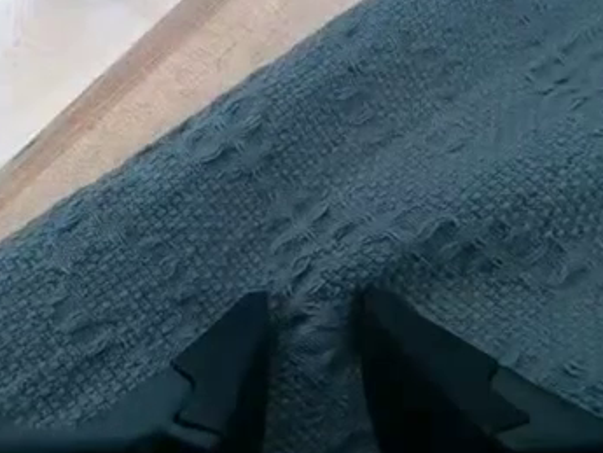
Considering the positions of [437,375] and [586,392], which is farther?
[586,392]

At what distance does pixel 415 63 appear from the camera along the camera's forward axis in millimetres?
134

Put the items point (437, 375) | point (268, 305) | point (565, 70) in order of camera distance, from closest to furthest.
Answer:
point (437, 375) → point (268, 305) → point (565, 70)

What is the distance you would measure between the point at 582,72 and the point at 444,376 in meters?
0.092

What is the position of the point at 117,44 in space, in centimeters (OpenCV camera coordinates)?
(-4.7, -4.6, 14.1)

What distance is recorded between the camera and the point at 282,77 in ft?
0.429

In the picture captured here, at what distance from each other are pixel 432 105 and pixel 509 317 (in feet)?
0.166

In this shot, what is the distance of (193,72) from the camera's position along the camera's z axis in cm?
13.7

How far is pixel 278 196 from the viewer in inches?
4.68

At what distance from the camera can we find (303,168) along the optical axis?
0.122 m

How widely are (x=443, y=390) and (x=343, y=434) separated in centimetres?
3.8

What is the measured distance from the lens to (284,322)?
108 mm

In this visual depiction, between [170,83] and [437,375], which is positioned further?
[170,83]

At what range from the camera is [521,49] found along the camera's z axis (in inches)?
5.38

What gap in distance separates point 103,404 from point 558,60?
0.408 ft

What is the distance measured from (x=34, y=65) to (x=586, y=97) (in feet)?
0.431

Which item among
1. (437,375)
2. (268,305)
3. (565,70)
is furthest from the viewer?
(565,70)

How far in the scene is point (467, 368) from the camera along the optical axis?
0.245 ft

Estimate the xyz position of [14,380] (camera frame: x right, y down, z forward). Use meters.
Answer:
(-0.055, 0.030, 0.105)

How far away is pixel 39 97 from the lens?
0.135m

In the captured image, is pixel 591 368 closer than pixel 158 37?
Yes

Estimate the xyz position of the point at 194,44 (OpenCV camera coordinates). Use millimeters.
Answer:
(-27, -46, 141)
